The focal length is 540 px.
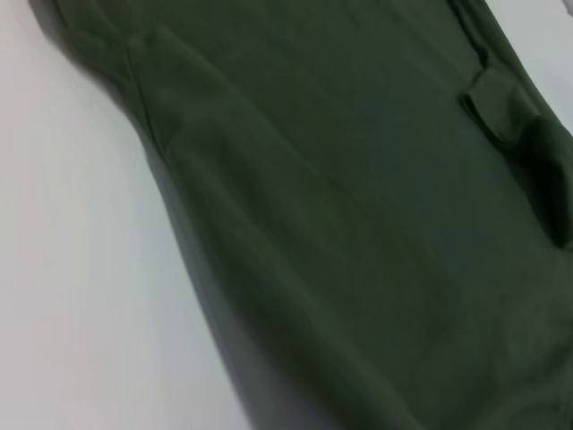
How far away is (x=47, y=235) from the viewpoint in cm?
19.3

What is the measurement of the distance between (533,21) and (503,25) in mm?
102

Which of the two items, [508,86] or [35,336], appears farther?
[508,86]

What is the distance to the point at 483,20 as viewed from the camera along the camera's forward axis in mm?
531

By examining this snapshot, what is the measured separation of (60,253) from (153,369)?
0.170 ft

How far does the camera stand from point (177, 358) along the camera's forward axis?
0.647ft

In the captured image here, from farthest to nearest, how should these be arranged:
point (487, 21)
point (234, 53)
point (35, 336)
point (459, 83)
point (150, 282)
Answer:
point (487, 21) → point (459, 83) → point (234, 53) → point (150, 282) → point (35, 336)

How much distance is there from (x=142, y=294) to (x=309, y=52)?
0.213m

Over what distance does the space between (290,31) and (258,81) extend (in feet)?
0.204

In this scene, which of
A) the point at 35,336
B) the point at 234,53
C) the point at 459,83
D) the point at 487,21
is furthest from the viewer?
the point at 487,21

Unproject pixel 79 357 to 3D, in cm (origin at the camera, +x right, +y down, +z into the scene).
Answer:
(-6.5, 4.5, 17.8)

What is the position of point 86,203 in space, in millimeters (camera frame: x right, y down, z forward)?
(-73, -6, 206)

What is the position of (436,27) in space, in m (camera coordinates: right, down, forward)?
(0.135, -0.166, 0.477)

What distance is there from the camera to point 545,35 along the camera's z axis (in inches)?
25.81

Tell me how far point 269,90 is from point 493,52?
0.299 metres

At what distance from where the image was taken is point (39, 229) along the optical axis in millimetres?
192

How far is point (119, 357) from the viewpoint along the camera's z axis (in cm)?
18.5

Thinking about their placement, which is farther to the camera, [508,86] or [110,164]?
[508,86]

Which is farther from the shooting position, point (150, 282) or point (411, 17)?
point (411, 17)

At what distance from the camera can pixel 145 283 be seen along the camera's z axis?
20.4cm

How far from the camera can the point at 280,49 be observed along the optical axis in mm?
336

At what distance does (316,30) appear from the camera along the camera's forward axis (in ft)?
1.209

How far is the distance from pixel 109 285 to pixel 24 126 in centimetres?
7.1
